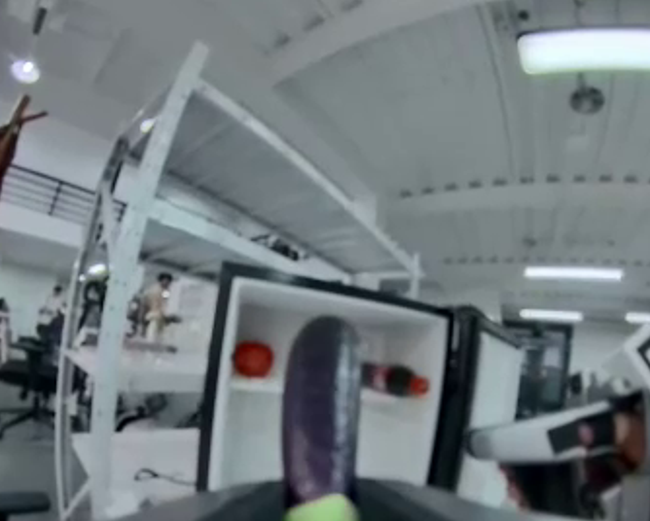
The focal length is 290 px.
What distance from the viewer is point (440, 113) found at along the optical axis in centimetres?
208.8

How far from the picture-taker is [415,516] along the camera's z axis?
58mm

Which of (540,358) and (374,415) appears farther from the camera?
(540,358)

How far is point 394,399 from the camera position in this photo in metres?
0.478

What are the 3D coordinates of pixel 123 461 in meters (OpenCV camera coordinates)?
(-0.666, 0.618, 0.681)

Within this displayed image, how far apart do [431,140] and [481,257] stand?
101.31 inches

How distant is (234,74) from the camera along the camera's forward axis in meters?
1.663

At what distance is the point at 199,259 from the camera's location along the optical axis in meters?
1.107

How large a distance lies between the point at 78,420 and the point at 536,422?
10.217 ft

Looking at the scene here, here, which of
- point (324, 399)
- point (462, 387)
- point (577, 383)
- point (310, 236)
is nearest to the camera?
point (324, 399)

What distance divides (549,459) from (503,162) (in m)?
2.813

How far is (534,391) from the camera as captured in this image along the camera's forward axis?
472.2cm

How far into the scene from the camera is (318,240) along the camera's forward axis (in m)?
1.946

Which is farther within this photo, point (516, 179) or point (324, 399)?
point (516, 179)

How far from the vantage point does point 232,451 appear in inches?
20.03

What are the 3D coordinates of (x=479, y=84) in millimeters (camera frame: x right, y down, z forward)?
(980, -1182, 1749)

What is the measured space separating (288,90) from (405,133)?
0.971 meters

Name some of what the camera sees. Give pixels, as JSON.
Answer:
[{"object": "eggplant", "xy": [320, 391]}]
